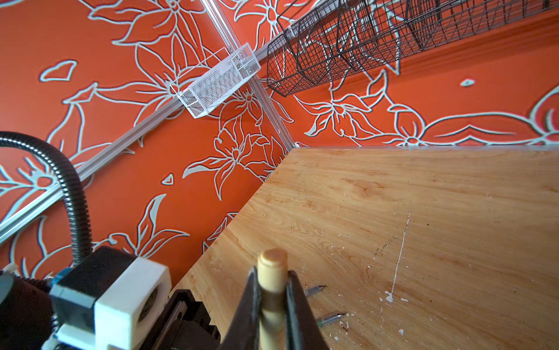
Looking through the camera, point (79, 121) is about twenty-one inches away.
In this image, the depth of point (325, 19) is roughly nineteen inches.
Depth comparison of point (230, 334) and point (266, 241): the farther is point (266, 241).
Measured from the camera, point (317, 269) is seventeen inches away.
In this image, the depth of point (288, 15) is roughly twenty-one inches.
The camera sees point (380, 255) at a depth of fifteen inches.
